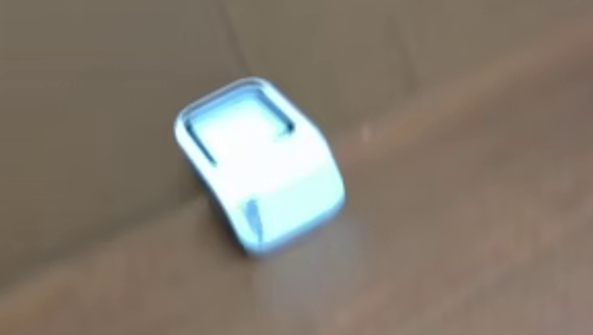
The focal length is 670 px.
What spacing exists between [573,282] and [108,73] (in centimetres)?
40.3

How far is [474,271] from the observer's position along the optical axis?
0.41 m

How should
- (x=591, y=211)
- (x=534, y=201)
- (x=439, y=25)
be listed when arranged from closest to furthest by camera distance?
(x=591, y=211)
(x=534, y=201)
(x=439, y=25)

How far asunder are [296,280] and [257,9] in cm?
26.6

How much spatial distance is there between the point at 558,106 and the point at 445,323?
0.25 metres

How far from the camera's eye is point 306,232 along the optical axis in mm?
509

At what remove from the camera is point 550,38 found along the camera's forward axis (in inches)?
26.80

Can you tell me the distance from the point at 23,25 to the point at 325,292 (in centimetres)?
34.2

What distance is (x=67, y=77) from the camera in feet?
1.90

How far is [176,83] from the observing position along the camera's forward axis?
0.61 metres

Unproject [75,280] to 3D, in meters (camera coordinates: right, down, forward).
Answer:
(-0.195, 0.099, 0.567)

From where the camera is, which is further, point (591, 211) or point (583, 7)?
point (583, 7)

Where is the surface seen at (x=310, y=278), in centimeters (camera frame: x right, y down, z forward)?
(0.8, 7.5, 45.6)

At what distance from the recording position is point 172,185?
0.64m

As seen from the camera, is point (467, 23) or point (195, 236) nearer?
point (195, 236)

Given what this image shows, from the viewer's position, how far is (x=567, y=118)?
53.6 cm

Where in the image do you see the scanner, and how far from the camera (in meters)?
(263, 166), 0.494 meters

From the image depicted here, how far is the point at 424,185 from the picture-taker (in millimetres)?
517
